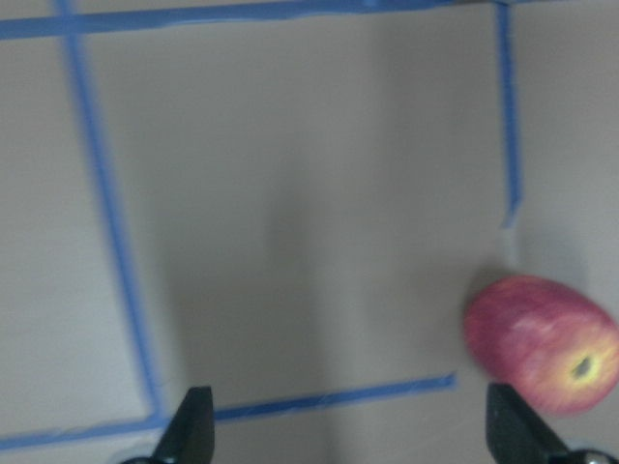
### What distance is the apple from the camera at, in centimetres?
23.4

### What lateral offset do the fingertips have to make up to be aligned with the apple, in centimetres?
right 10.6

